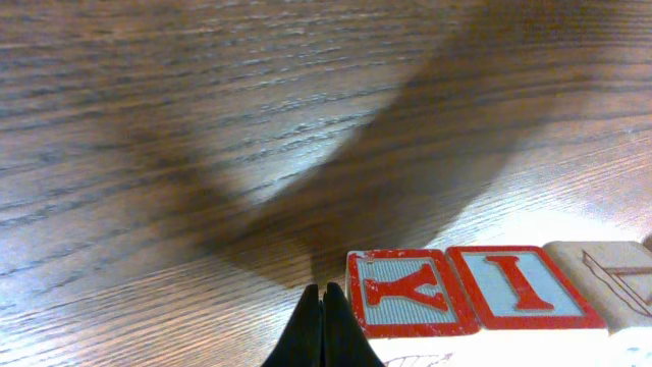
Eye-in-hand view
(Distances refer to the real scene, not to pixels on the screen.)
point-to-point distance point column 235, row 234–point column 98, row 348: 4.1 cm
point-to-point distance point column 492, row 92–point column 555, row 337: 6.8 cm
point-to-point distance point column 148, row 234–point column 53, row 285: 2.0 cm
point column 148, row 234 observed depth: 7.0 cm
